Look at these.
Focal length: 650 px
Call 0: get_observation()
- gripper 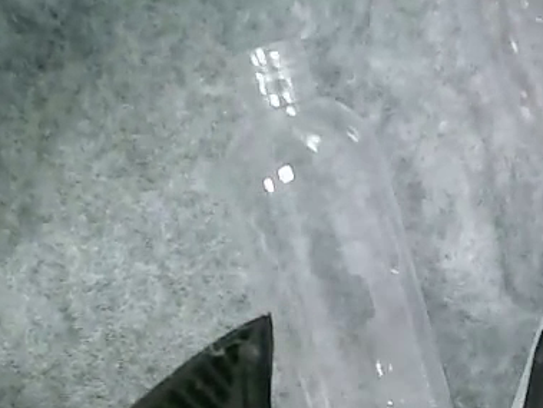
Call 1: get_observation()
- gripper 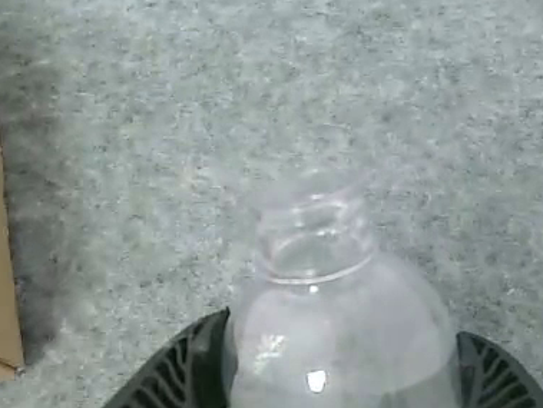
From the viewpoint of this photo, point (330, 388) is 122 millimeters away.
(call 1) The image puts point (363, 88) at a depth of 242 millimeters.
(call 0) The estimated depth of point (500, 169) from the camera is 188 millimeters.
